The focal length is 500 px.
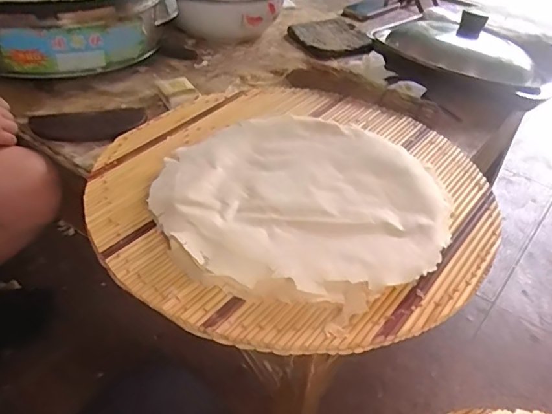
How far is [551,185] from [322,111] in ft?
3.632

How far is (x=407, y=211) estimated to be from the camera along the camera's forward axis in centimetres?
60.5

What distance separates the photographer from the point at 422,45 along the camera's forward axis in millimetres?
993

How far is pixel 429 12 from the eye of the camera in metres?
1.224

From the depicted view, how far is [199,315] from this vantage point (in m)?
0.488

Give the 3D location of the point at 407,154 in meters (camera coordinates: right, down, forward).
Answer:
(0.185, -0.073, 0.699)

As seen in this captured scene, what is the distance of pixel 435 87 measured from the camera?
1011mm

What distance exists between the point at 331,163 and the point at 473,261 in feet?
0.763

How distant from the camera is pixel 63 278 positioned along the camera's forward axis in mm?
1326

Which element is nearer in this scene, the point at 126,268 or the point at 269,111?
the point at 126,268

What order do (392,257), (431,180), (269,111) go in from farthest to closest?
(269,111) > (431,180) > (392,257)

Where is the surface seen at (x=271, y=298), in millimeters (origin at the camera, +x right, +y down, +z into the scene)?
(-5, 91, 497)

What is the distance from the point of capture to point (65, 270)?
4.295 ft

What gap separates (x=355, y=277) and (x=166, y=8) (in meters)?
0.967

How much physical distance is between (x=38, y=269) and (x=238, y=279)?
961mm

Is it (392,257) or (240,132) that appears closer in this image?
(392,257)

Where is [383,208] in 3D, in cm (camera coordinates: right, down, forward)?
(13.3, 0.2, 61.3)

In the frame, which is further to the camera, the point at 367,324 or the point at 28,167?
the point at 28,167

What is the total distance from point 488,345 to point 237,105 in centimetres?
75.5

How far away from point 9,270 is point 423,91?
1063 mm

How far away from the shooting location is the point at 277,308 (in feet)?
1.622

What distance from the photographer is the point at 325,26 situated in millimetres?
1265

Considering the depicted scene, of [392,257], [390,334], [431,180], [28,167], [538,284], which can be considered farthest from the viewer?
[538,284]
